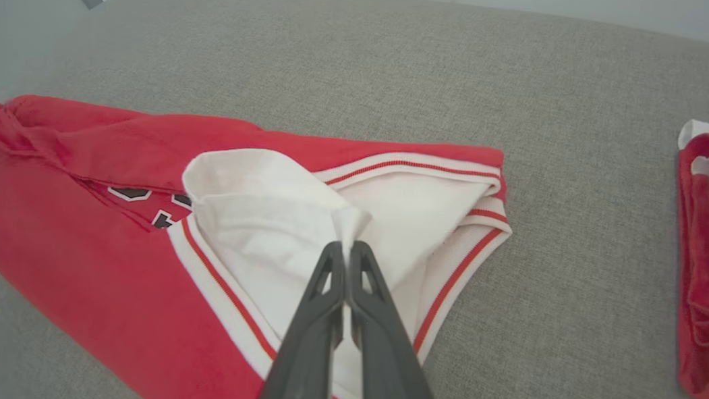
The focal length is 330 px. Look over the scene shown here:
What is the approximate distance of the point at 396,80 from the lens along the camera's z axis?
23.9cm

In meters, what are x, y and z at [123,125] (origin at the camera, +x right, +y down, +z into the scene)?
(-0.158, -0.050, 0.228)

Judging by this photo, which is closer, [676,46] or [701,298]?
[701,298]

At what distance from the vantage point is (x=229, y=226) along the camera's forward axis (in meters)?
0.157

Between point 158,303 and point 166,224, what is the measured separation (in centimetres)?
4.9

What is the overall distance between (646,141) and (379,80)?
167mm

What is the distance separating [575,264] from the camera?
150 millimetres

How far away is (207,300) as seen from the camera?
0.165 meters

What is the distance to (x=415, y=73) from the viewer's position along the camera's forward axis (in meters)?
0.241

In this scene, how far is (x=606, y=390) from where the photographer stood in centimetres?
12.4

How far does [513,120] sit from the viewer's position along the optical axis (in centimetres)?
20.3

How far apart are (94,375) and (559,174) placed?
0.276 meters

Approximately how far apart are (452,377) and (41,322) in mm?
245

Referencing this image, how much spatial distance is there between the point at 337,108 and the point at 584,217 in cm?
16.0

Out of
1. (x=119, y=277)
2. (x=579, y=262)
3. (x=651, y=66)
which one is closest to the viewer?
(x=579, y=262)

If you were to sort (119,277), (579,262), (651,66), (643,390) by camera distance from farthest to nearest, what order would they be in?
1. (651,66)
2. (119,277)
3. (579,262)
4. (643,390)

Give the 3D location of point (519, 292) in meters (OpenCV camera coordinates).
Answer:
(0.075, 0.042, 0.148)

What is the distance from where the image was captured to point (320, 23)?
308 mm

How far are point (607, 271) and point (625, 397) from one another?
52mm

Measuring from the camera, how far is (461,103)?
216 mm

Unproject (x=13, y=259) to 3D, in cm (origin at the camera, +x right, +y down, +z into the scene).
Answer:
(-23.3, 4.0, 21.7)

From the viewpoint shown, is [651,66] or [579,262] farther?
[651,66]

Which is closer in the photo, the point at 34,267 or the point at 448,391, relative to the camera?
the point at 448,391
